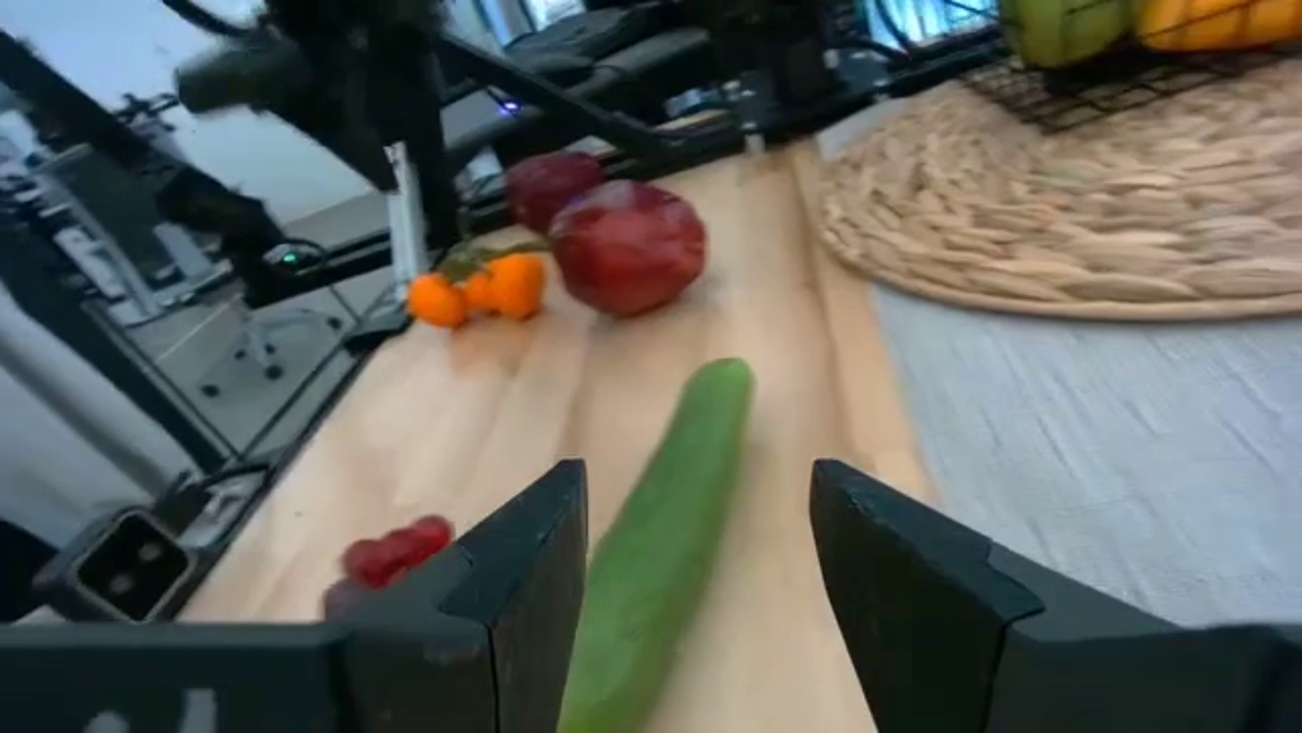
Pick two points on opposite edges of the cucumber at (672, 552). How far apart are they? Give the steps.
Physical span ≈ 3.8 cm
Edges: (605, 532), (714, 565)
Apparent span = √((714 - 605)² + (565 - 532)²) = 114 px
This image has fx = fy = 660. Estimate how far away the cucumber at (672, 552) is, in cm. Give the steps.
Depth = focal length × physical span / apparent span = 660 × 3.8 / 114 = 22.0 cm
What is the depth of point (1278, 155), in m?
0.288
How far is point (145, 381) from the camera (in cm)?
216.1
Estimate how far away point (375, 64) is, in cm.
38.6
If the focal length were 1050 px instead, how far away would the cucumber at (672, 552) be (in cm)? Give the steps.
Depth = focal length × physical span / apparent span = 1050 × 3.8 / 114 = 35.0 cm
